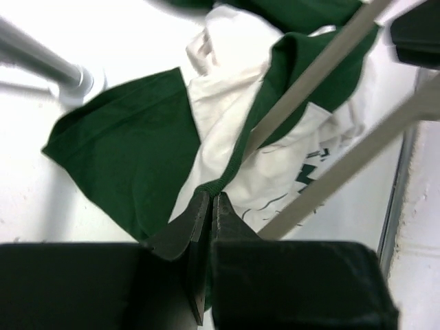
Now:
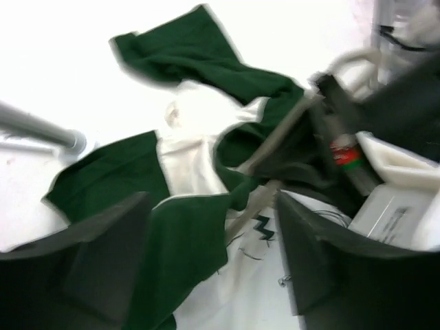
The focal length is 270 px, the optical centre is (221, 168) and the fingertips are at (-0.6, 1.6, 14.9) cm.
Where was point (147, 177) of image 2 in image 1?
[168, 128]
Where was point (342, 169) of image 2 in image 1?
out of view
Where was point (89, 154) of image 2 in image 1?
[96, 96]
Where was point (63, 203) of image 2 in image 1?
[65, 159]
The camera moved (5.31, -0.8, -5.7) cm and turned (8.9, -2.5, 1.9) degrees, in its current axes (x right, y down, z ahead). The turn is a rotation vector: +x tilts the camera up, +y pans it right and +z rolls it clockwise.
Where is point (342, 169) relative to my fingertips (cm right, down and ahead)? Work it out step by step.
In image 1: out of view, so can't triangulate
Depth ≈ 14.5 cm
Right of the camera = (x − centre x) × depth ÷ focal length = (342 − 221) × 14.5 ÷ 270 = 6.5 cm
Down from the camera = (y − centre y) × depth ÷ focal length = (169 − 168) × 14.5 ÷ 270 = 0.1 cm
From the fingertips = (right, down, depth) − fingertips = (6.5, 0.1, 14.5) − (-0.6, 1.6, 14.9) = (7.1, -1.5, -0.4) cm
Between the fingers? no
